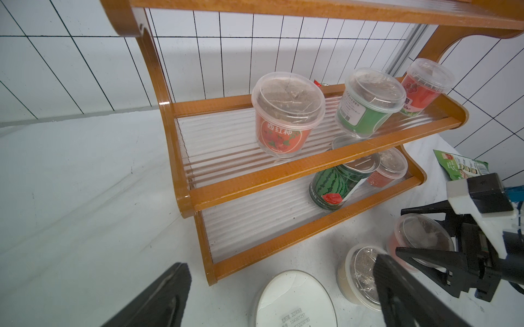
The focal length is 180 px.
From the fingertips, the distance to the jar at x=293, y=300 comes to 125 mm.
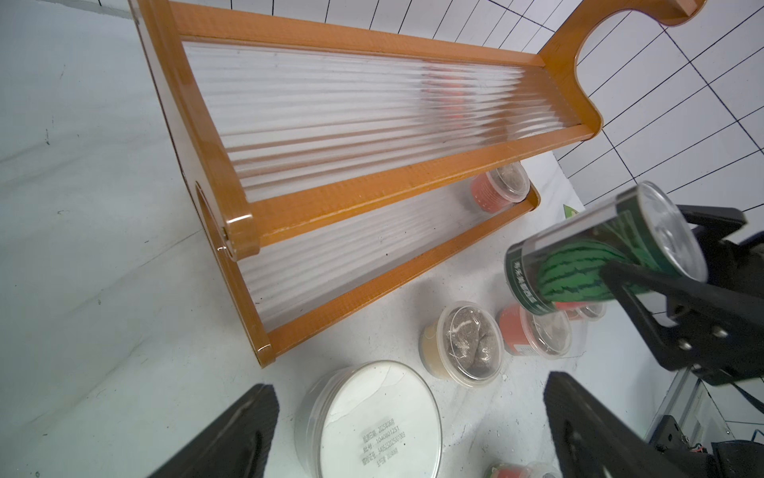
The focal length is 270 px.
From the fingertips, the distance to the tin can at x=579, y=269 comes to 170 mm.
